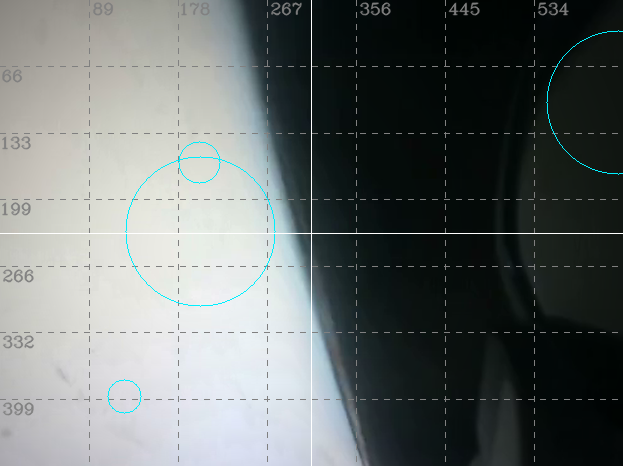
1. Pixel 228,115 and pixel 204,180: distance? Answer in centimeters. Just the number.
1.8
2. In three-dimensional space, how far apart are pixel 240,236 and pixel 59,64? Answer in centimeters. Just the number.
6.2
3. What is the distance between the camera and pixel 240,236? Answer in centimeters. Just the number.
19.7
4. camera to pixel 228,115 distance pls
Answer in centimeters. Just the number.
18.7
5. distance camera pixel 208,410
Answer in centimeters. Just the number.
21.4
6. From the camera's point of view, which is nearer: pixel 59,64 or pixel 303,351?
pixel 59,64
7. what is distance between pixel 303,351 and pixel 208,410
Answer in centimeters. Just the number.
3.3
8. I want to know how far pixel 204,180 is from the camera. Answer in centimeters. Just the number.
19.2
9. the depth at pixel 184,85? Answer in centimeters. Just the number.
18.4
